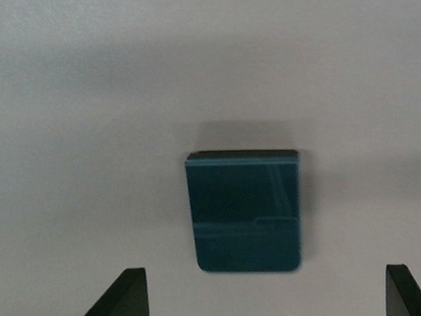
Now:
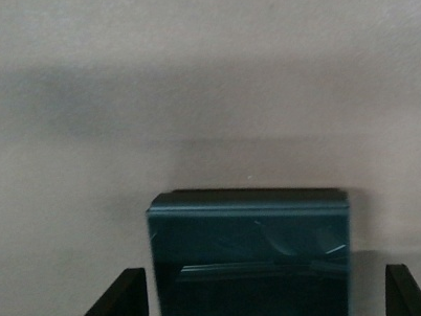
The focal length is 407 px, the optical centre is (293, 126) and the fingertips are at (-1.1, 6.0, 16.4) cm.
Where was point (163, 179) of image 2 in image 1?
[191, 143]
